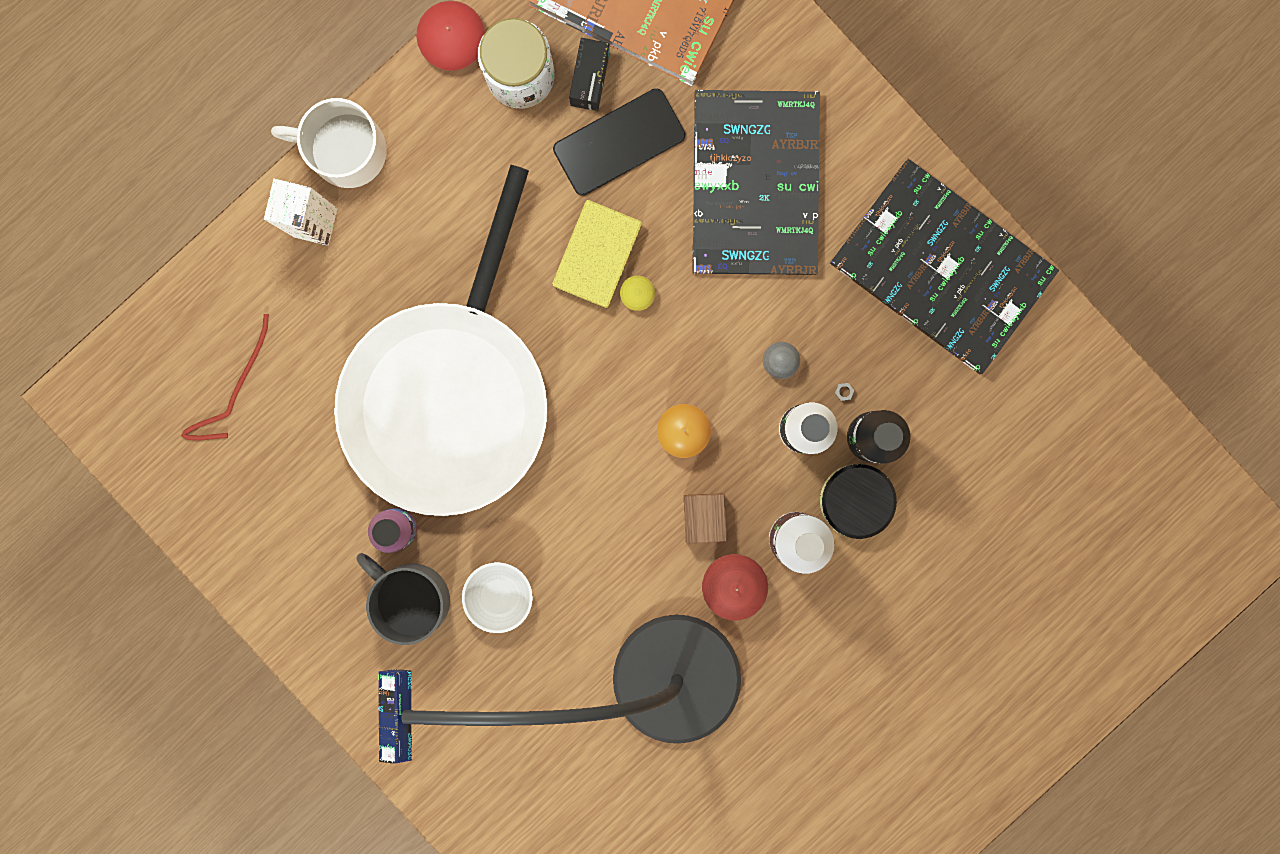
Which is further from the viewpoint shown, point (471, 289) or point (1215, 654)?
point (1215, 654)

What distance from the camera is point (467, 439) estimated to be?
2487mm

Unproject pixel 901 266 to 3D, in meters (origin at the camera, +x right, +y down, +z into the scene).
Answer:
(0.298, -0.183, 2.468)

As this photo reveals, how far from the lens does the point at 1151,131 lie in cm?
314.1

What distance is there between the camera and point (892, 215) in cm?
246.8

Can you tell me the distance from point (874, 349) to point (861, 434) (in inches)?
6.30

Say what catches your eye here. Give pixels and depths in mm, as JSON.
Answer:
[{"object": "box", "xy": [589, 74], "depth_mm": 2430}, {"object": "block", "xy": [705, 518], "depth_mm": 2449}]

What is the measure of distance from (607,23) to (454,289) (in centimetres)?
34.9

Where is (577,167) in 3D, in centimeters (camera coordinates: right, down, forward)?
(-7.2, -29.7, 248.5)

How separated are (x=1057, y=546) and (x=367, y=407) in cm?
80.8

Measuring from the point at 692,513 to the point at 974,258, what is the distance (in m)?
0.433

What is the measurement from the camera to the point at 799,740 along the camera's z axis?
248.9cm

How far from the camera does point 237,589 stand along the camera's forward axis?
97.99 inches

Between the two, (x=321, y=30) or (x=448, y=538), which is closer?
(x=448, y=538)

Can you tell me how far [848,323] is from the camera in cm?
249.3

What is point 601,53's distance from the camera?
2.430m

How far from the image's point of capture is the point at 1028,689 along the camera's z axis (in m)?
2.490
